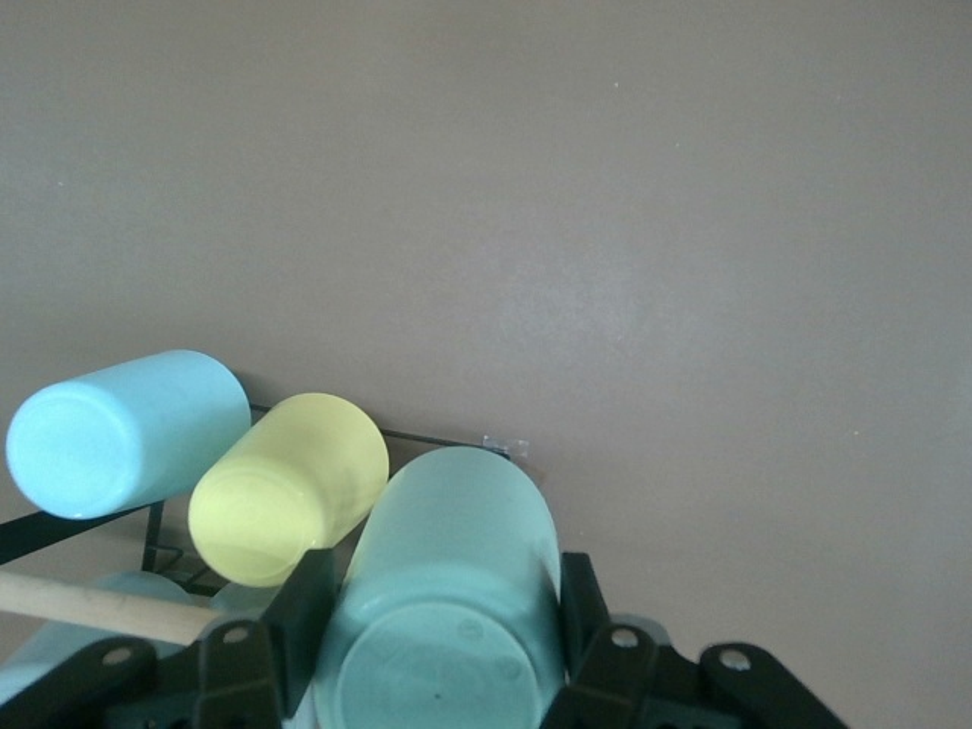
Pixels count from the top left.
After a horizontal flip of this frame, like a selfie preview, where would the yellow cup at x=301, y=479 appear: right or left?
right
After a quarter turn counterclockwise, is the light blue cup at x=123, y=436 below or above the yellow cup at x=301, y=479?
below
